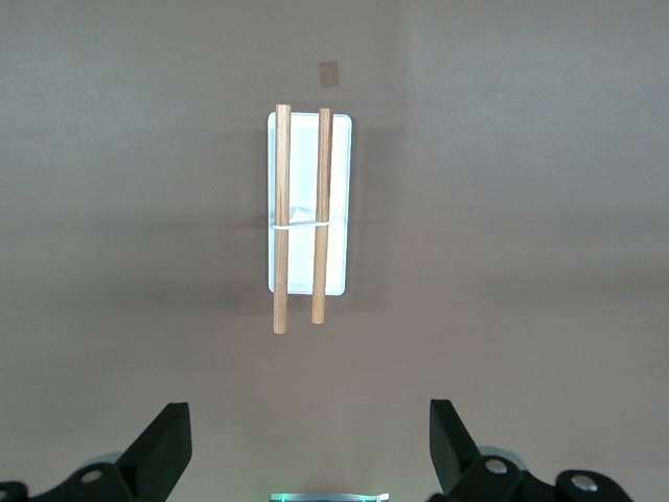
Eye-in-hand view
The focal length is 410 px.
Operator: Is distance camera to point (563, 243) smaller than 10 in? Format: JSON
Robot: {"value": false}
Operator: Measure how far point (563, 243) and point (554, 18) are from each other. I need it in inches. Format: JSON
Robot: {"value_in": 11.2}
Operator: What is the range offset of point (253, 390) behind point (350, 58), in inches? Format: JSON
Robot: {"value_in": 4.6}
Operator: Going by depth from the camera, is point (554, 18) the nearer one relative to point (394, 436)? Format: JSON
Robot: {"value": true}
Operator: how about point (97, 55), is it farther than 40 in from the camera
Format: JSON
Robot: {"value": false}
Operator: From point (360, 248), how far is point (97, 55), in inches? Format: JSON
Robot: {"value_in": 16.1}
